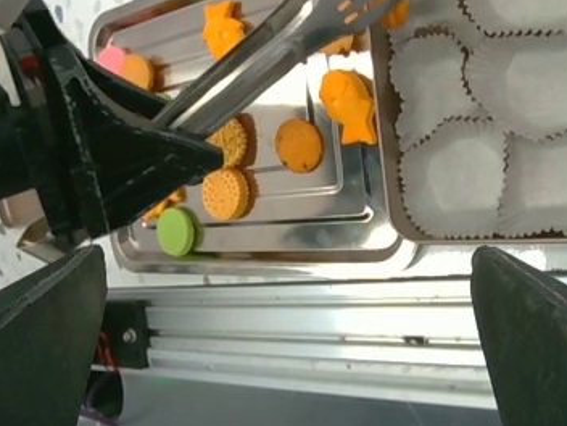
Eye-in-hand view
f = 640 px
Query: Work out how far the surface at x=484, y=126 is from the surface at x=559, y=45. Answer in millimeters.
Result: 63 millimeters.
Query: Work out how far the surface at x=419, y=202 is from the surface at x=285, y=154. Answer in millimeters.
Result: 131 millimeters.
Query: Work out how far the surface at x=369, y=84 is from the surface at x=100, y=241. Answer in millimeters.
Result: 366 millimeters.
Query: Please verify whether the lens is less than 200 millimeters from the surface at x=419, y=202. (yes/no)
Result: No.
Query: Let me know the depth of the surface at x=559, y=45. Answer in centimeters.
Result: 36.4 centimeters.
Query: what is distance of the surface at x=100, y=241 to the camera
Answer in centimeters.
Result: 68.5 centimeters.
